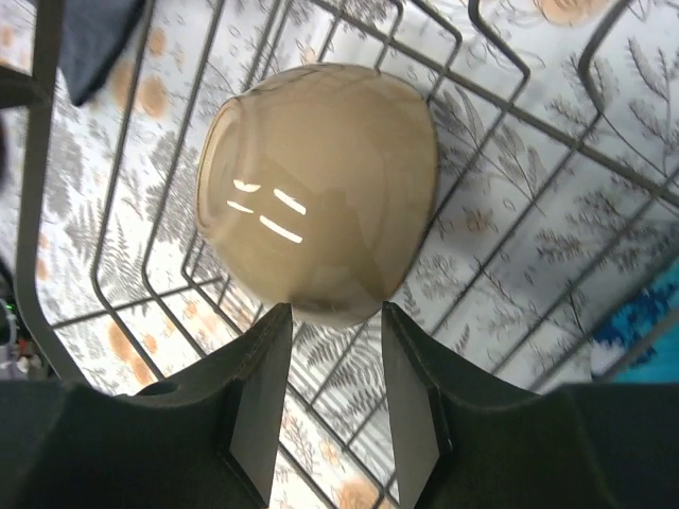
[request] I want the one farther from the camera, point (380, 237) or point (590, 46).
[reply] Point (590, 46)
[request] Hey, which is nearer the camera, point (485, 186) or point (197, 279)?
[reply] Point (485, 186)
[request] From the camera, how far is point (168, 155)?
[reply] Around 12.6 inches
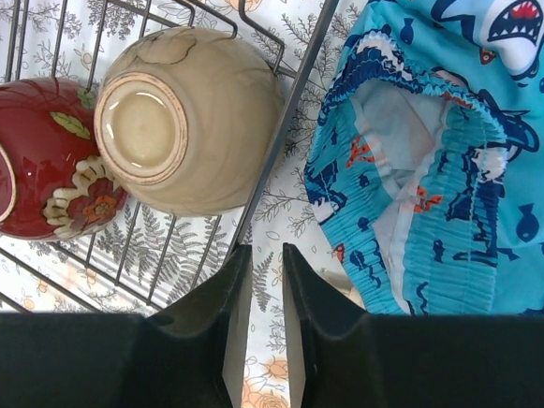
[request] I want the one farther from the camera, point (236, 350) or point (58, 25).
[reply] Point (58, 25)
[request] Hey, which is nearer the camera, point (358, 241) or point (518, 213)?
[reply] Point (518, 213)
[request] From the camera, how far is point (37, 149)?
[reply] Around 8.1 inches
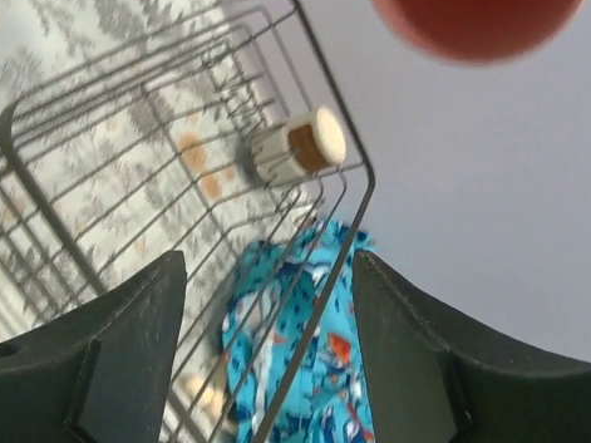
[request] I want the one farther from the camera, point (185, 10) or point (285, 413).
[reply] Point (185, 10)
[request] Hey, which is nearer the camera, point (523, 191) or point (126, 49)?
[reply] Point (126, 49)
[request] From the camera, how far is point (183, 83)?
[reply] Around 20.0 inches
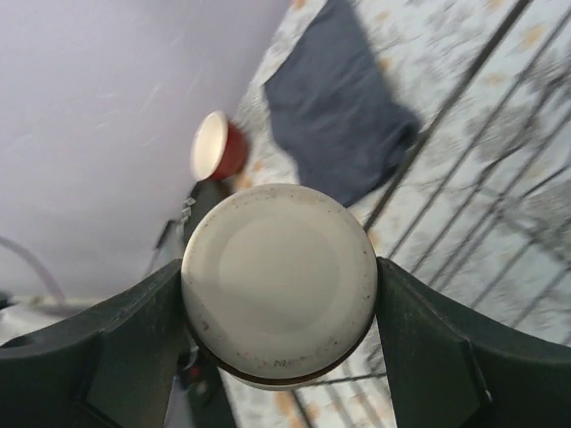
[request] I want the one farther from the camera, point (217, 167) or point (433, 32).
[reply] Point (217, 167)
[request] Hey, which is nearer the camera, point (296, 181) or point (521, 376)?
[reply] Point (521, 376)
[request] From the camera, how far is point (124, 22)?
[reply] Around 24.4 inches
